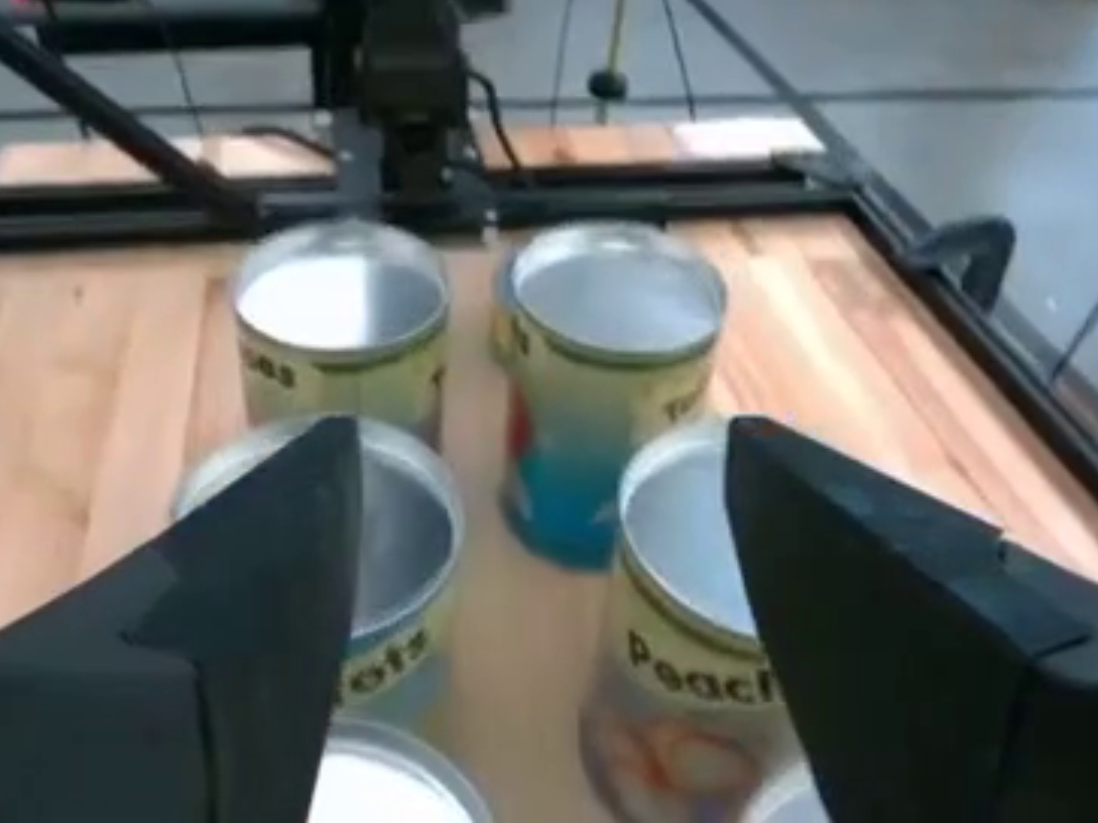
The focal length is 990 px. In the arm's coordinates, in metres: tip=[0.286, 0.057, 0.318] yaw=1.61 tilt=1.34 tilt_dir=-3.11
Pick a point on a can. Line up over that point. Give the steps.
Can: at (615, 291)
Spot straight below the gripper: below the picture
Error right in the picture: about 0.040 m
Error up in the picture: about 0.177 m
Picture right, in the arm's axes = (cos(yaw), sin(yaw)) = (cos(1.61), sin(1.61)) = (-0.039, 0.999)
Picture up, in the arm's axes = (-sin(yaw), cos(yaw)) = (-0.999, -0.039)
Move = error right * picture right + error up * picture up = 0.040 * (-0.039, 0.999) + 0.177 * (-0.999, -0.039) = (-0.178, 0.033) m
Target = tip + move = (0.286, 0.057) + (-0.178, 0.033) = (0.108, 0.090) m
Length of the move = sqrt((-0.178)^2 + 0.033^2) = 0.181 m
Already lined up (within 0.02 m)? 0.181 >= 0.02, so no
